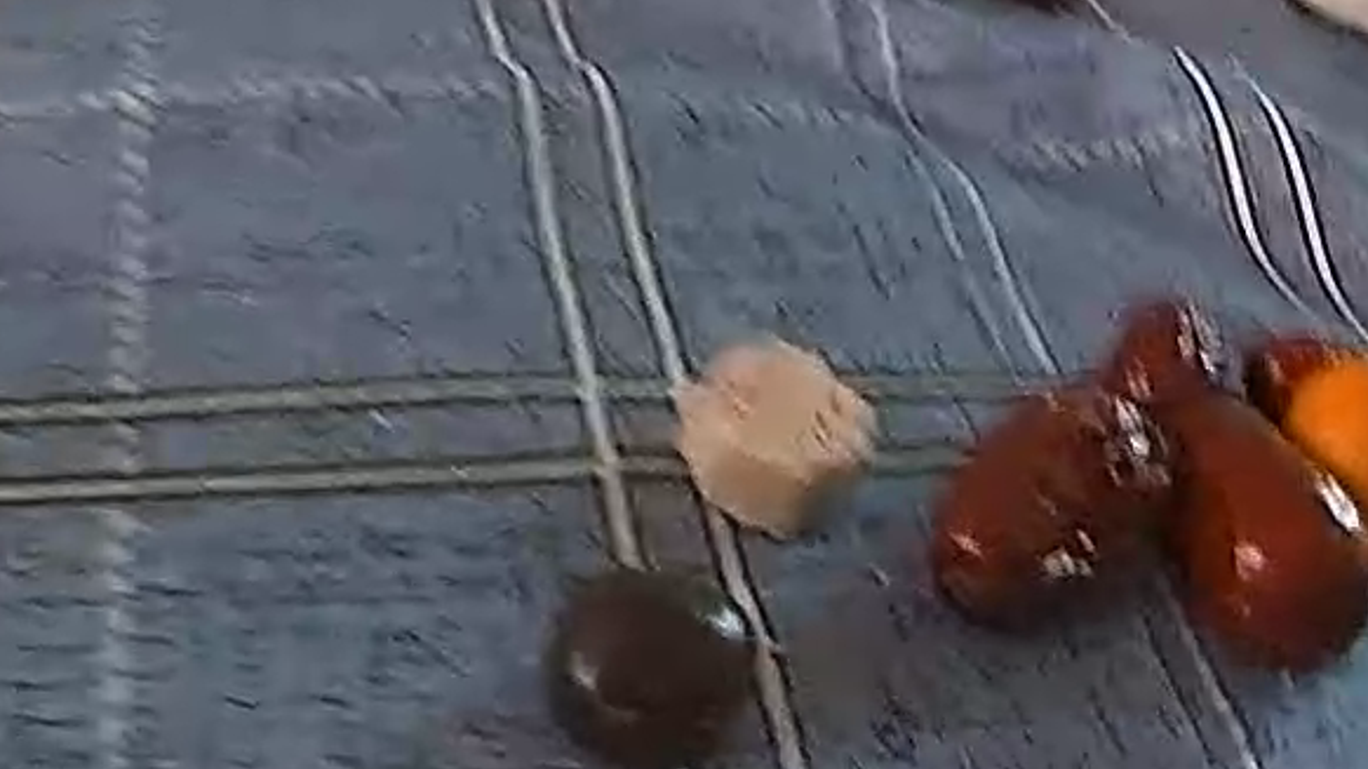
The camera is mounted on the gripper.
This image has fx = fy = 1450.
> Moving the center of a region of interest from the dark fruit seen at (x=1056, y=492) over to the orange seen at (x=1357, y=419), is the horizontal move to the right or left?
right
> Which way, left or right in the camera view, would the dark fruit seen at (x=1056, y=492) need to slide to close the horizontal gap with the orange seen at (x=1357, y=419)?
right
